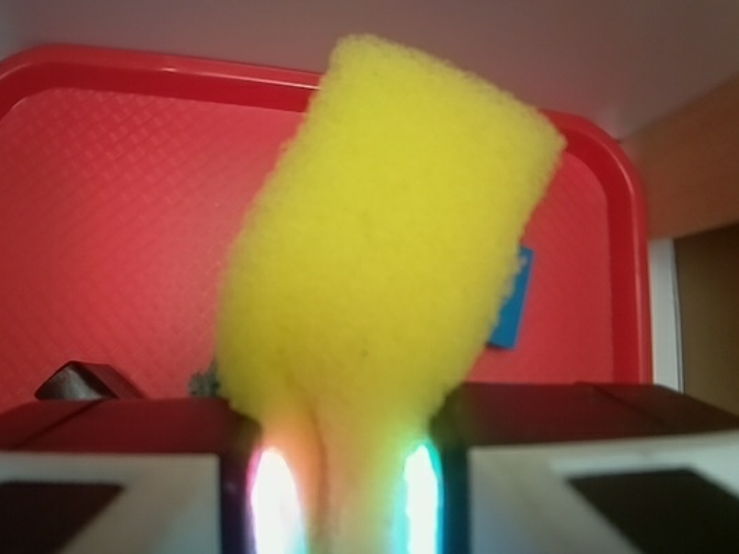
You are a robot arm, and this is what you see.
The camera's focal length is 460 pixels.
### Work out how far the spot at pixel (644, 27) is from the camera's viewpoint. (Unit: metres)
0.219 meters

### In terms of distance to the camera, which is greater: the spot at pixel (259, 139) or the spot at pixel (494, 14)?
the spot at pixel (259, 139)

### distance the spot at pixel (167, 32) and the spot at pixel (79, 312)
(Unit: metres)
0.154 meters

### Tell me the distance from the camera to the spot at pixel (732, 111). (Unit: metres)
0.243 meters

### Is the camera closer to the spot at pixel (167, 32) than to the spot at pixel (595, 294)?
yes

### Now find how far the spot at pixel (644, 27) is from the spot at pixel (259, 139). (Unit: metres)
0.206 meters

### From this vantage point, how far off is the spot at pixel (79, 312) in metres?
0.222 meters

